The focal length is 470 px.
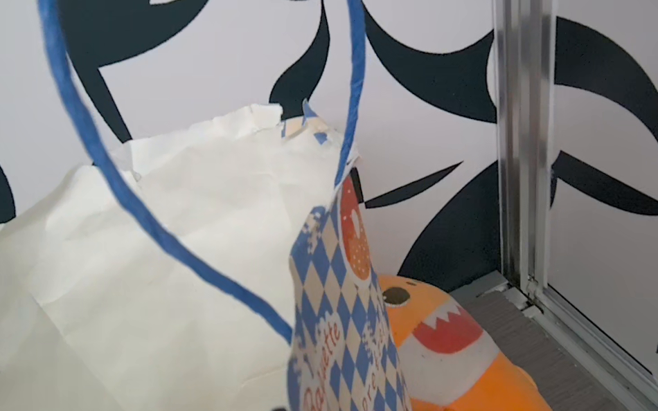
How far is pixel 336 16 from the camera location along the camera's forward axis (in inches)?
14.07

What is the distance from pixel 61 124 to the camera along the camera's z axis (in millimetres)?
322

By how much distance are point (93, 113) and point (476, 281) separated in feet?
1.350

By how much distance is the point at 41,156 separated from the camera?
32.7 cm

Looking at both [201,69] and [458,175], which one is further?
[458,175]

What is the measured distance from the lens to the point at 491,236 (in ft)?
1.688

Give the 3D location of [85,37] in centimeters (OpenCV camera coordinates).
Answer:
(-16.2, -10.3, 30.6)

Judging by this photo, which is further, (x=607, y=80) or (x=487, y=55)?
(x=487, y=55)

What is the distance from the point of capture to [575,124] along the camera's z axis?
15.59 inches

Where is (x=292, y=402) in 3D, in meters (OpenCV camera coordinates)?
(-0.006, 0.031, 0.078)

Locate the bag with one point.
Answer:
(115,365)

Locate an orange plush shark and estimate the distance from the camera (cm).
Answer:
[490, 399], 32.2 cm

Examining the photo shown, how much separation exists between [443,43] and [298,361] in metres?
0.365

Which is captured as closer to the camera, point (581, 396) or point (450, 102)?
point (581, 396)

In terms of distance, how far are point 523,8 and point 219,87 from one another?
24.8 centimetres

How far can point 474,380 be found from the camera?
33.2 cm

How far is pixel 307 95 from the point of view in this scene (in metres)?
0.376

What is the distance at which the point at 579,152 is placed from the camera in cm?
40.2

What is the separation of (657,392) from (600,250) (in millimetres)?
122
